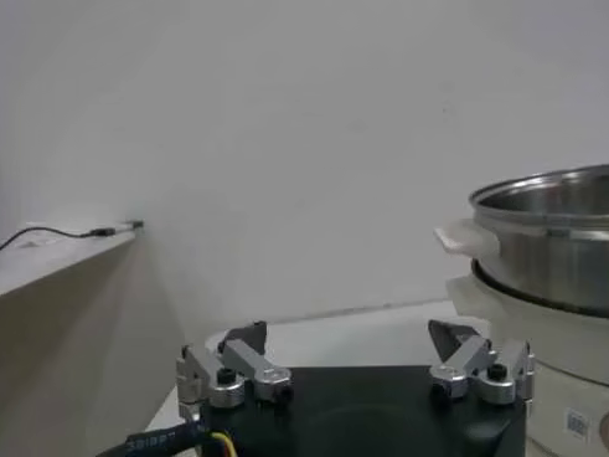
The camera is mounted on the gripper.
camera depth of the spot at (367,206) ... 69 centimeters
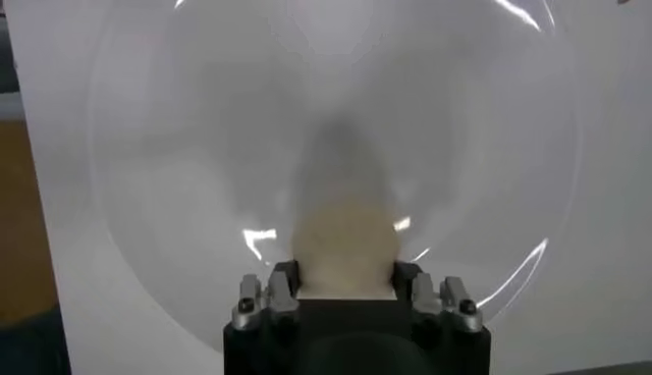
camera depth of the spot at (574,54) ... 24 centimeters
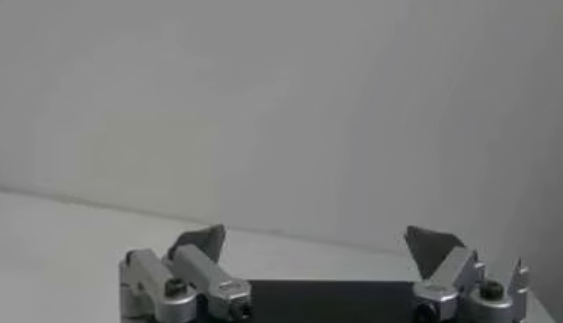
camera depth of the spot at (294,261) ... 52 centimeters
